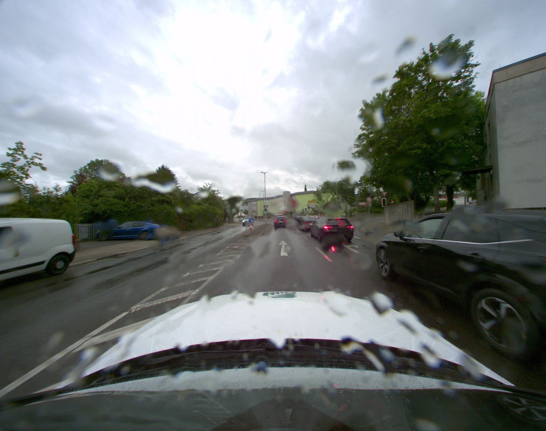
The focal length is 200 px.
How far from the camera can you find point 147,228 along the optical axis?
1492cm

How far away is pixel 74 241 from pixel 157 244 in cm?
602

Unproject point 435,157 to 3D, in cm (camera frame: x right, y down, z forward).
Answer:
(1084, -379, 1394)

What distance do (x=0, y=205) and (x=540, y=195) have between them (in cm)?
2441

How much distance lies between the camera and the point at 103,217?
56.6 feet

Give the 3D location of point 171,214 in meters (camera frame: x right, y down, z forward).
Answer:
(-9.76, 0.02, 18.98)

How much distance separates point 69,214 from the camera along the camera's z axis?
10038 mm

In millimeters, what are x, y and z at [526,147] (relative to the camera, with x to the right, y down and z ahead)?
(13469, -3539, 11021)

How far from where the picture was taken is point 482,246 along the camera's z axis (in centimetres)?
253

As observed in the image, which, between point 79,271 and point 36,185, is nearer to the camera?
point 79,271

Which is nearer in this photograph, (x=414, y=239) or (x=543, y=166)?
(x=414, y=239)

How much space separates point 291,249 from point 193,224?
1874 centimetres

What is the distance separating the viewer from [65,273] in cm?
630

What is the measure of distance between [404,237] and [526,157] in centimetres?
1341

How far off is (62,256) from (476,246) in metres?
9.95

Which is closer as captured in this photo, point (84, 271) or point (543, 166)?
point (84, 271)

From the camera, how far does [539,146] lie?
10.7 meters

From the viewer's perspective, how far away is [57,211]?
9.57 metres

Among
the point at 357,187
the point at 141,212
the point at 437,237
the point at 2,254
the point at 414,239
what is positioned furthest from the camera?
the point at 357,187

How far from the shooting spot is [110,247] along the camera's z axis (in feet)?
38.3

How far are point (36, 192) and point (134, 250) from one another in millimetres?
4528

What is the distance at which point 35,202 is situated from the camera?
8.83m

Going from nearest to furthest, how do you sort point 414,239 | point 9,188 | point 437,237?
point 437,237, point 414,239, point 9,188
